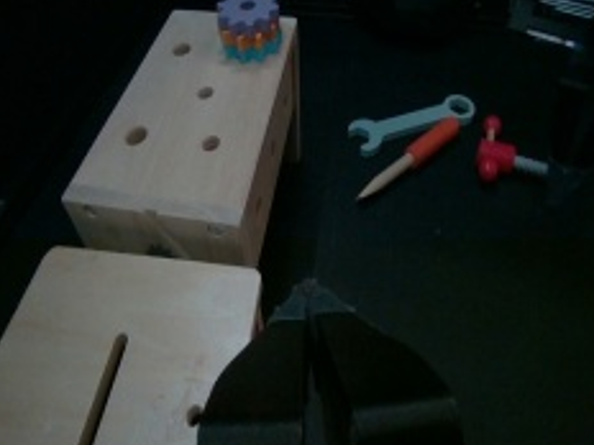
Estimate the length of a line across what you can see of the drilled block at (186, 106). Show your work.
Physical size ≈ 15.1 cm
Opposite edges: (170, 249), (198, 10)
Size in the image = √((198 − 170)² + (249 − 10)²) = 241 px
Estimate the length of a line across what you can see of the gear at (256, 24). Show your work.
Physical size ≈ 3.8 cm
Opposite edges: (218, 28), (277, 22)
Size in the image = √((277 − 218)² + (28 − 22)²) = 59 px
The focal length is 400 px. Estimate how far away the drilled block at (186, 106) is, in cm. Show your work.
Depth = focal length × physical size / size in the image = 400 × 15.1 / 241 = 25.1 cm
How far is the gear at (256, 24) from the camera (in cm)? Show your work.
Depth = focal length × physical size / size in the image = 400 × 3.8 / 59 = 25.8 cm
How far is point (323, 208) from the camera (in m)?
0.325
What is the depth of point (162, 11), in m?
0.477
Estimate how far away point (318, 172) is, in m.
0.345
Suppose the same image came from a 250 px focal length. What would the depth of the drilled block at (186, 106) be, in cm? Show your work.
Depth = focal length × physical size / size in the image = 250 × 15.1 / 241 = 15.7 cm
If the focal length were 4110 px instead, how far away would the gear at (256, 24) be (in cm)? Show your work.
Depth = focal length × physical size / size in the image = 4110 × 3.8 / 59 = 264.7 cm
